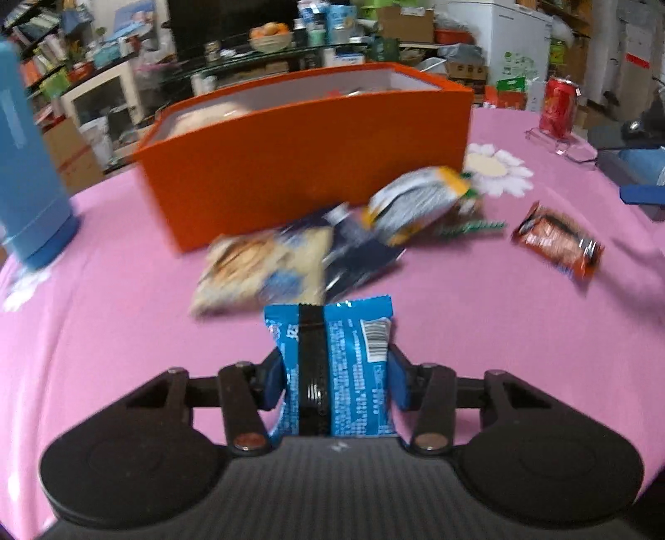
Give a pixel on a red-brown wrapper, and its distance along the optical axis in millimetres. (557,239), 200 millimeters
the depth at the spot at (178,255)? 243 millimeters
So how far is the spot at (341,310) from the dark navy pack at (362,254)? 67 millimeters
Can you see an orange box? Answer yes or no. Yes
From where this photo was taken, how far away is the spot at (231,279)? 190 millimeters
At which pixel can you see a white-and-yellow bag, and how far away, in millimetres? (416,204), 205 millimeters
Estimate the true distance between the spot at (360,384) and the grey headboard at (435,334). Not in view
